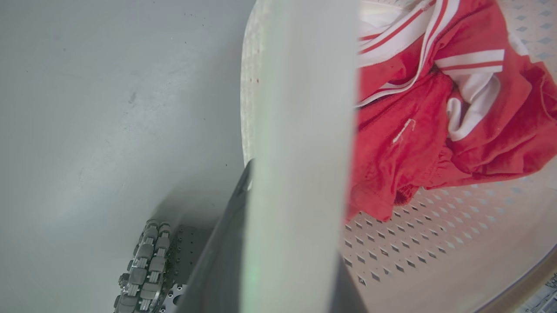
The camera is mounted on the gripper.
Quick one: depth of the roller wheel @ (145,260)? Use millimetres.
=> 272
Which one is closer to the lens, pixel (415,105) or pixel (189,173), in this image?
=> pixel (415,105)
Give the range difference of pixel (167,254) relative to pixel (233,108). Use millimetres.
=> -81
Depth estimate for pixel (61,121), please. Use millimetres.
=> 316
